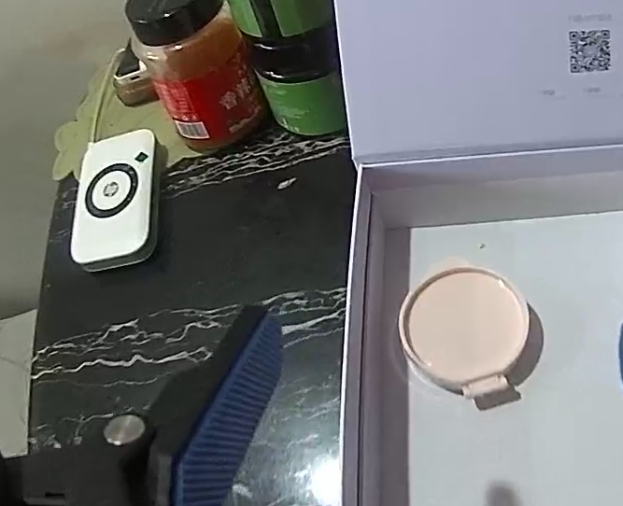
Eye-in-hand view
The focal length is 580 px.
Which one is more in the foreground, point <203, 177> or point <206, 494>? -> Point <206, 494>.
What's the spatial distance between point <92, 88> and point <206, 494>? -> 0.456 metres.
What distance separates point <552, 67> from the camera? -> 0.225 metres.
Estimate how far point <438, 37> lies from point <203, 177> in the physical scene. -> 0.196 metres.
